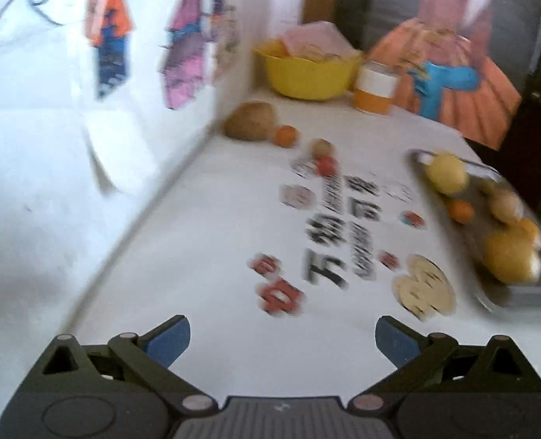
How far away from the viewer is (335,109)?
0.53 meters

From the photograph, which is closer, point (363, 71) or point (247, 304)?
point (247, 304)

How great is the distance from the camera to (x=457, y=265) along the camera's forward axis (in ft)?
0.79

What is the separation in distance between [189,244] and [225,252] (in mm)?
30

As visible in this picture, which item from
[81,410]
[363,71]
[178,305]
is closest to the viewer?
[81,410]

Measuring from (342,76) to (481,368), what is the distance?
0.53 metres

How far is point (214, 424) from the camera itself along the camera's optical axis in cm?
4.8

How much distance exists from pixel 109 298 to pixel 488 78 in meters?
1.09

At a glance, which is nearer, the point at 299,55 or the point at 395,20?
the point at 299,55

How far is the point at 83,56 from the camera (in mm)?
126

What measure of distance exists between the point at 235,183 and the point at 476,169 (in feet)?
1.28

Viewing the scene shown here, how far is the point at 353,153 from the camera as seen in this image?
15.32 inches

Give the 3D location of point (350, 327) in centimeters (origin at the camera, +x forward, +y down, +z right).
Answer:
(18.5, 7.4, 5.5)

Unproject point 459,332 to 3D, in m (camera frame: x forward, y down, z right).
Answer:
(0.184, 0.087, 0.151)

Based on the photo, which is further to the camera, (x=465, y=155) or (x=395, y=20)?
(x=395, y=20)

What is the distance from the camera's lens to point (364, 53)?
75.1 centimetres

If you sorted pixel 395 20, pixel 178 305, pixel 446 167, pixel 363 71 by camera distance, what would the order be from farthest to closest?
pixel 395 20 → pixel 363 71 → pixel 446 167 → pixel 178 305

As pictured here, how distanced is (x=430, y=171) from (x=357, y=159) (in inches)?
3.89

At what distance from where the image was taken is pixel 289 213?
0.890 feet

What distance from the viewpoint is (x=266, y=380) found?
0.15m

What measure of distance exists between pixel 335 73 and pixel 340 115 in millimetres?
81

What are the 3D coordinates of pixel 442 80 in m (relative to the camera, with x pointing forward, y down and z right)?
(0.731, -0.459, 0.534)

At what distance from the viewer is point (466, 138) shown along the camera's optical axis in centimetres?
82.9
